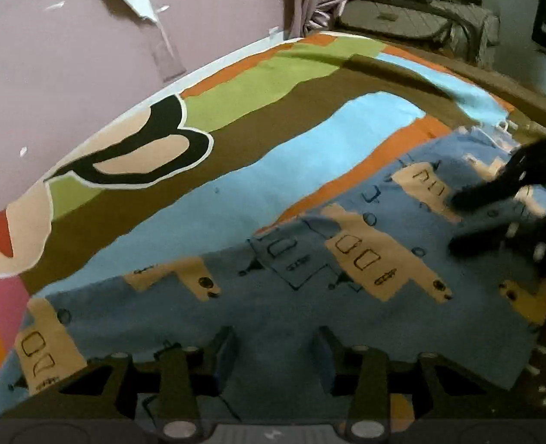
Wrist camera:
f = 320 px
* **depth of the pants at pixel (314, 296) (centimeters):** 16.9
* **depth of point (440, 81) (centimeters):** 34.4
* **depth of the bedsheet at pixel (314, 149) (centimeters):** 27.6
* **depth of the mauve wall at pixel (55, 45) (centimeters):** 25.6
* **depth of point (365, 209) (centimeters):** 21.6
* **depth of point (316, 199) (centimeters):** 23.3
